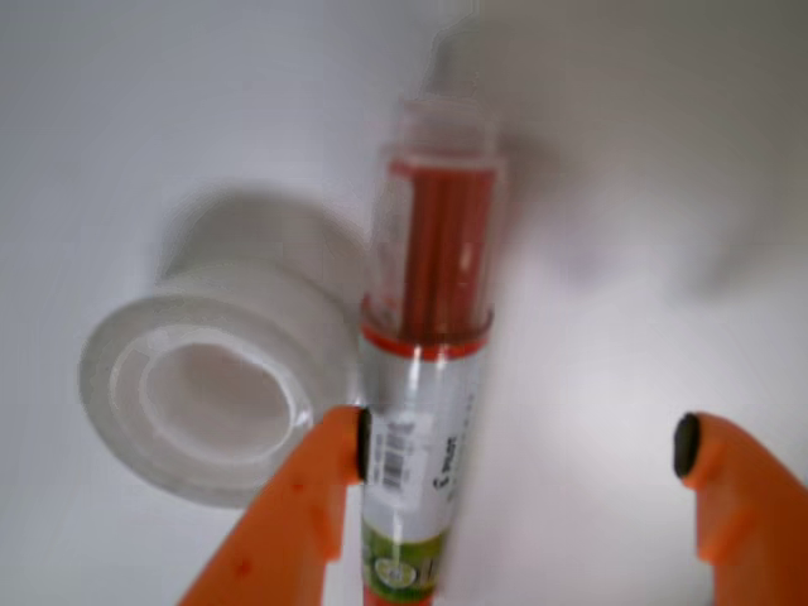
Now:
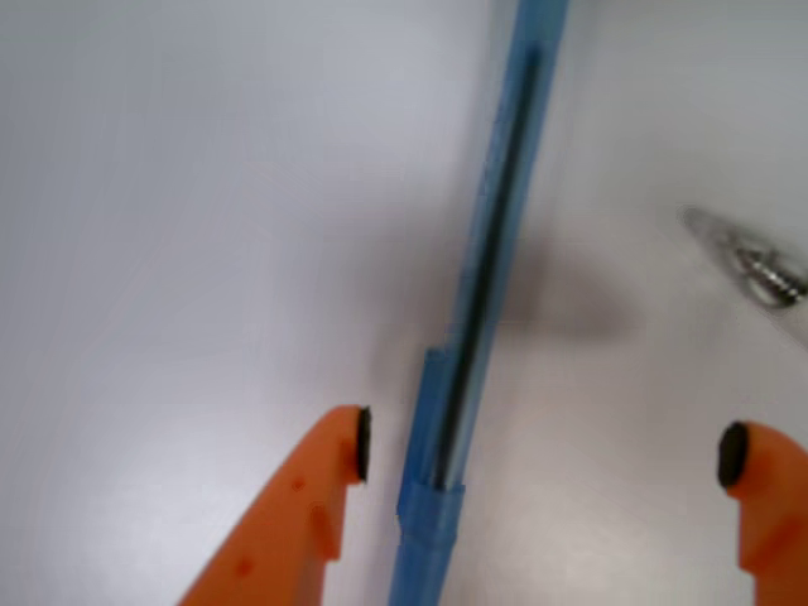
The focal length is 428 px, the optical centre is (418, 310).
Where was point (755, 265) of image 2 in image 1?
out of view
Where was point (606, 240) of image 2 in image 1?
out of view
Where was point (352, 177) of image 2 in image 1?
[771, 426]
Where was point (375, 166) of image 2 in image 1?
[791, 419]
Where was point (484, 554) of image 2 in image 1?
out of view
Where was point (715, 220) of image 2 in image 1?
out of view
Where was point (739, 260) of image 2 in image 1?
out of view
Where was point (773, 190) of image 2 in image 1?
out of view
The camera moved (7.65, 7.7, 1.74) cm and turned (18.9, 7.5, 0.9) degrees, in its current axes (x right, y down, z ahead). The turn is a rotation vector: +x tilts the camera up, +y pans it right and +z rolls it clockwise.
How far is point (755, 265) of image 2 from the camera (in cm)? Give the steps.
Same point in image 1: out of view, so can't triangulate
Estimated depth ~ 8.0 cm
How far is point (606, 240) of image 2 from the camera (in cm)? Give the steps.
Same point in image 1: out of view, so can't triangulate
Estimated depth ~ 7.8 cm
